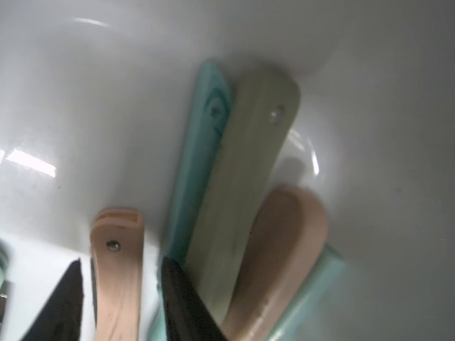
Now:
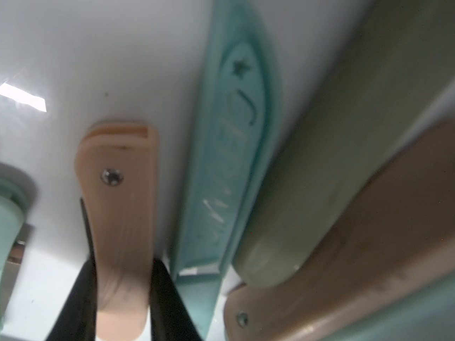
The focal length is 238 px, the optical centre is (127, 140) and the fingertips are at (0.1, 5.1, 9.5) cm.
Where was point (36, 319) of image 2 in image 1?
out of view
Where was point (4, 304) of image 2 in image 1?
out of view
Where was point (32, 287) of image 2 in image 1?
[13, 337]
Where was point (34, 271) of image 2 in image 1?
[14, 322]
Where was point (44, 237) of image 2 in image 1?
[21, 291]
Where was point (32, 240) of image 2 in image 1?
[12, 294]
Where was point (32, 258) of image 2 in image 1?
[12, 310]
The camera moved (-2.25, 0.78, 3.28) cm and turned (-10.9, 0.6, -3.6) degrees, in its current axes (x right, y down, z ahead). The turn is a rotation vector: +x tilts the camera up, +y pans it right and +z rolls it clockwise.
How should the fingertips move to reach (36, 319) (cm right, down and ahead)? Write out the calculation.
In image 1: out of view, so can't triangulate
Depth by eye ≈ 10.4 cm
Right of the camera ≈ -4.0 cm
Down from the camera ≈ 7.3 cm
Offset = (right, down, depth) − fingertips = (-4.0, 7.3, 10.4) − (0.1, 5.1, 9.5) = (-4.1, 2.2, 0.9) cm
If I closed now, would that point be between the fingertips? no
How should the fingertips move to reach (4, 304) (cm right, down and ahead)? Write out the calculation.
In image 1: out of view, so can't triangulate
Depth by eye ≈ 9.4 cm
Right of the camera ≈ -4.9 cm
Down from the camera ≈ 6.1 cm
Offset = (right, down, depth) − fingertips = (-4.9, 6.1, 9.4) − (0.1, 5.1, 9.5) = (-5.0, 1.0, -0.1) cm
If I closed now, would that point be between the fingertips? maybe
